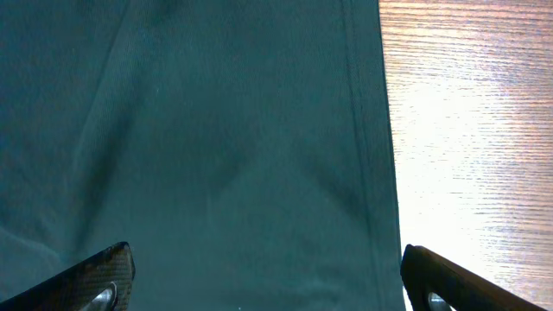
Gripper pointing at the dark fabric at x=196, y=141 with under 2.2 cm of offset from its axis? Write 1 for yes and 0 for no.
0
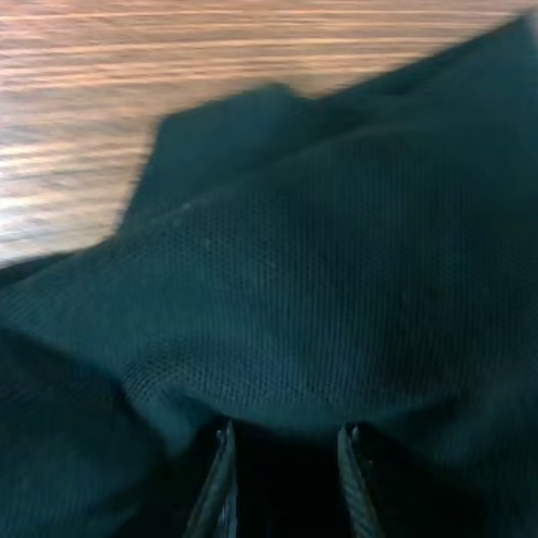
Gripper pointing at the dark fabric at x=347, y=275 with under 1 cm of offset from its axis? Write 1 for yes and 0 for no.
0
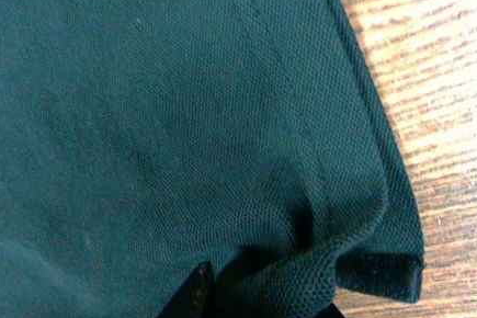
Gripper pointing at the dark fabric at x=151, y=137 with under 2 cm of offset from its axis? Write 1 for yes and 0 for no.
0
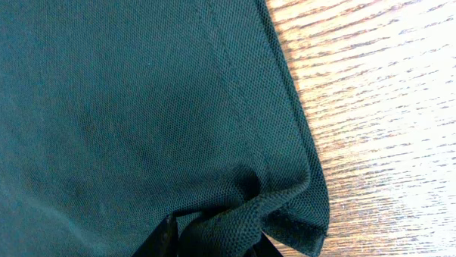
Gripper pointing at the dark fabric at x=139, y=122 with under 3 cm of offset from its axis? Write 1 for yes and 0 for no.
0
